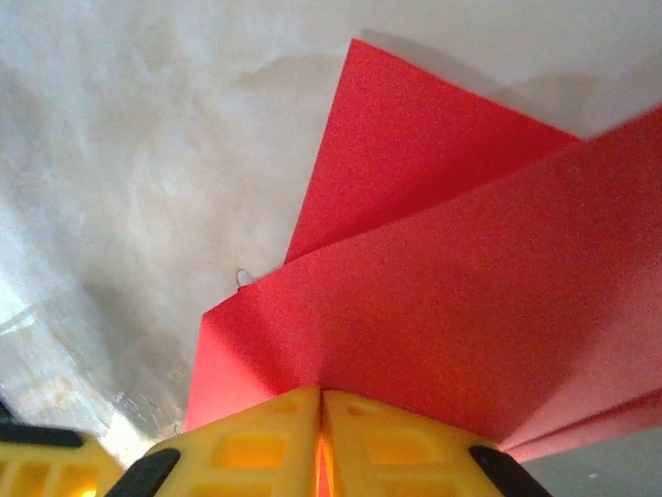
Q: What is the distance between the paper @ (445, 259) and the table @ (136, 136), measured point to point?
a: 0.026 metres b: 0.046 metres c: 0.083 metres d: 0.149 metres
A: c: 0.083 metres
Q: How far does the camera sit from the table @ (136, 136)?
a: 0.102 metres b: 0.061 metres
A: a: 0.102 metres
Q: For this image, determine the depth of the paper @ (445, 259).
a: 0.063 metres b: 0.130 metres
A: a: 0.063 metres
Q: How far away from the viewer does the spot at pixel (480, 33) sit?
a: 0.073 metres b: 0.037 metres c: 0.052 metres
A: c: 0.052 metres
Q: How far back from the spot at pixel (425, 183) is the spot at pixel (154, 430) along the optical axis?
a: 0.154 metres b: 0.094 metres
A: b: 0.094 metres
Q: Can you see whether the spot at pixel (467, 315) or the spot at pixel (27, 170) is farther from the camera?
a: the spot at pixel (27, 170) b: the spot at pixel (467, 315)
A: a: the spot at pixel (27, 170)
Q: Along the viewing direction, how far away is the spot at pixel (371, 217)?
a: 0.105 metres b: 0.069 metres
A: b: 0.069 metres
